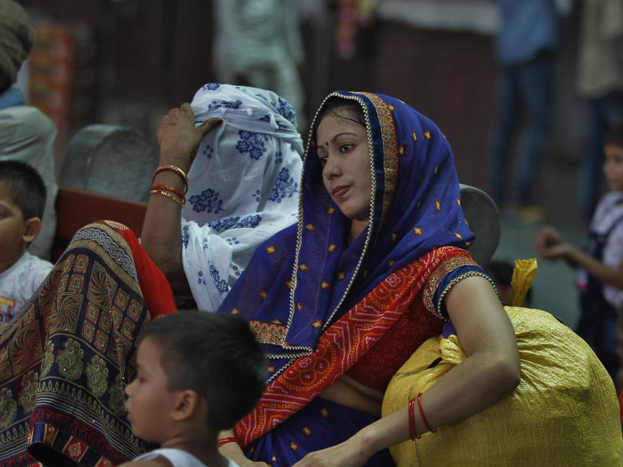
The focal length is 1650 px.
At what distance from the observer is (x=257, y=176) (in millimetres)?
5739

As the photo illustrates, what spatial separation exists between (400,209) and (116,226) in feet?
2.70

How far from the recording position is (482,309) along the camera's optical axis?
12.8 feet

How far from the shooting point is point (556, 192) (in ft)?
48.5

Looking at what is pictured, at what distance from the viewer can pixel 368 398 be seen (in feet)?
14.8

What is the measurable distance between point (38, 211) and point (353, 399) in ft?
6.22

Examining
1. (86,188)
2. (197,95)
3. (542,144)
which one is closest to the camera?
(197,95)

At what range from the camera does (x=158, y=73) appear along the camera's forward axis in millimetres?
21738

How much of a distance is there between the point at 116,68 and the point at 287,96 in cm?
549

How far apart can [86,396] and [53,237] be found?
2558mm

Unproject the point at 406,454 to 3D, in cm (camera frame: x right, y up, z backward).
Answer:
(23, -54, -404)

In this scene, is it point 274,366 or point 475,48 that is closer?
point 274,366

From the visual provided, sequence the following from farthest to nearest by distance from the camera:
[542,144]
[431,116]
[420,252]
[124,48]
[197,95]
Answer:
[124,48]
[431,116]
[542,144]
[197,95]
[420,252]

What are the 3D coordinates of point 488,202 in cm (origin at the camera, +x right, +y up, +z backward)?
(57, 10, -530)

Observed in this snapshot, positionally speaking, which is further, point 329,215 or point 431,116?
point 431,116

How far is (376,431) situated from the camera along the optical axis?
390 centimetres

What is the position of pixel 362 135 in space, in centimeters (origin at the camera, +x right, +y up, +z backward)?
(14, 27, -457)

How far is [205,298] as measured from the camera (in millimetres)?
5223

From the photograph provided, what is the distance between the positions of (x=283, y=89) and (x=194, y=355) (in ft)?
45.5

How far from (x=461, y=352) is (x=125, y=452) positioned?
955mm

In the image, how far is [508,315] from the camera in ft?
13.7

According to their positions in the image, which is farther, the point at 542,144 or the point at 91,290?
the point at 542,144

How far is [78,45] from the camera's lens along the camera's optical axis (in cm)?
2280
